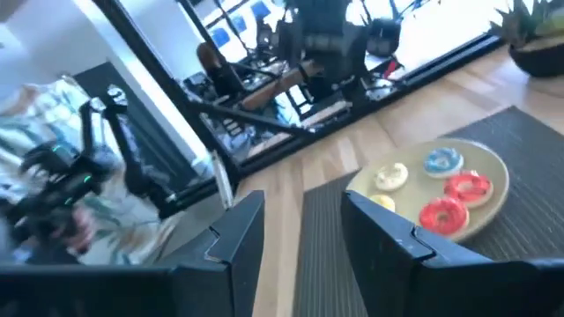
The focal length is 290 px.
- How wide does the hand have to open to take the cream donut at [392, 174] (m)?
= 0.046
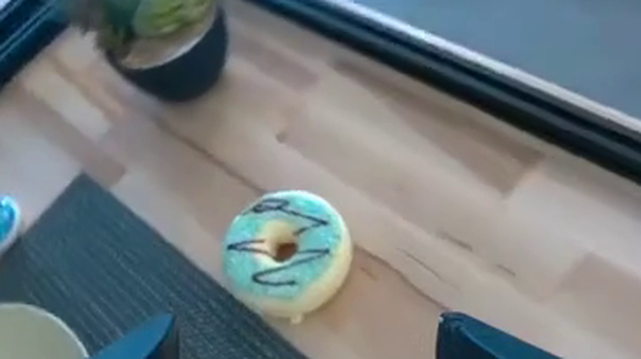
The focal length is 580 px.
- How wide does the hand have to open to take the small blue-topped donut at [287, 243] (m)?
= 0.080
